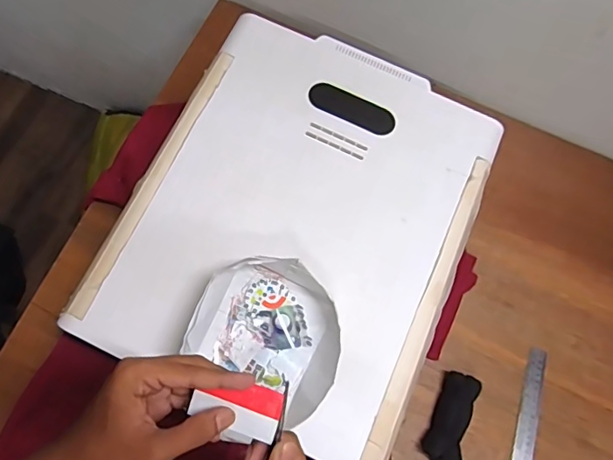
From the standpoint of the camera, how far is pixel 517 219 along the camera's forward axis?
0.879 metres

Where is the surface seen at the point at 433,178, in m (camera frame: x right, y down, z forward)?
(0.161, -0.067, 0.676)

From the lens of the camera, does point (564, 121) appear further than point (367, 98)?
Yes

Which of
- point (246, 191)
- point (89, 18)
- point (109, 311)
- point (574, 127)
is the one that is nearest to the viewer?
point (109, 311)

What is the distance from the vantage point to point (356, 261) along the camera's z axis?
62.6cm

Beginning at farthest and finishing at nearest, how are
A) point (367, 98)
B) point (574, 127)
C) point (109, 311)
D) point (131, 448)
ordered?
point (574, 127), point (367, 98), point (109, 311), point (131, 448)

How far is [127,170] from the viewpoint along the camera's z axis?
30.49 inches

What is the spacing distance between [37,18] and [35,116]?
34.8cm

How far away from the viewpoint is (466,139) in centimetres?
70.3

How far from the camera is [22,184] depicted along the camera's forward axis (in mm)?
1532

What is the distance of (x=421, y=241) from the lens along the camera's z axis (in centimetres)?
64.9

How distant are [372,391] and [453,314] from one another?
0.916 ft

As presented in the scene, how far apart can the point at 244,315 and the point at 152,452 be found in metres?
0.240

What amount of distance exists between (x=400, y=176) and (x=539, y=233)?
337 mm

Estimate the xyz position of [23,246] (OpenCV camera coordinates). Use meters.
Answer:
(-0.896, 0.051, 1.461)

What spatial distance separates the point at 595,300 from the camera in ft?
2.798

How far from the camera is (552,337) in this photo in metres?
0.830

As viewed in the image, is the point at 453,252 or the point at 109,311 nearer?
the point at 109,311

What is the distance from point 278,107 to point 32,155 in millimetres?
1269

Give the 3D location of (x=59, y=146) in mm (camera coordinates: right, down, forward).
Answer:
(-844, -286, 1592)

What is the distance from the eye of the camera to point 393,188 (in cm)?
66.5

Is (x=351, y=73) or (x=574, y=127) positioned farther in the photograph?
(x=574, y=127)

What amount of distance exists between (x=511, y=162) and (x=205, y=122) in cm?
55.3
